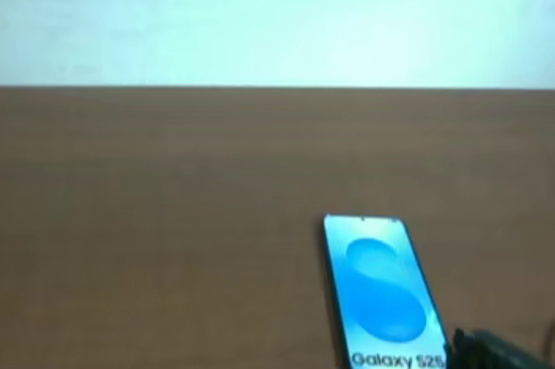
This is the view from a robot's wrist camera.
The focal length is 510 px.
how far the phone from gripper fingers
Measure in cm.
Around 31.5 cm to the phone.

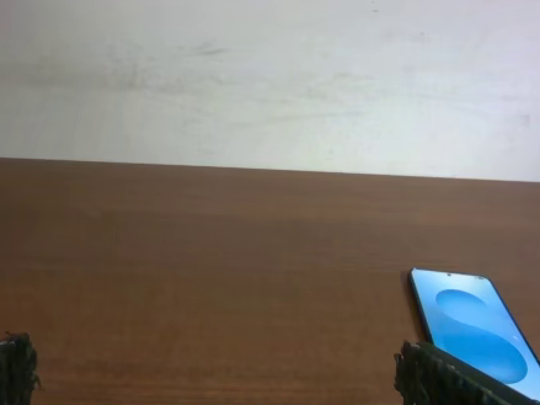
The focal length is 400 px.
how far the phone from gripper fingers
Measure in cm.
Around 31.9 cm to the phone.

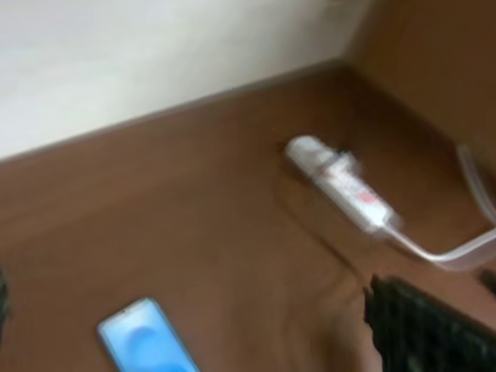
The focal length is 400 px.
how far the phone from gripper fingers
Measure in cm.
Around 40.3 cm to the phone.

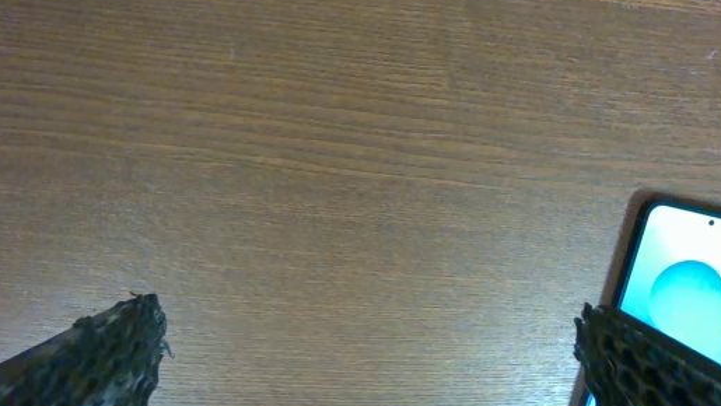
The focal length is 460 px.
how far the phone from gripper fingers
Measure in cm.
Around 24.5 cm to the phone.

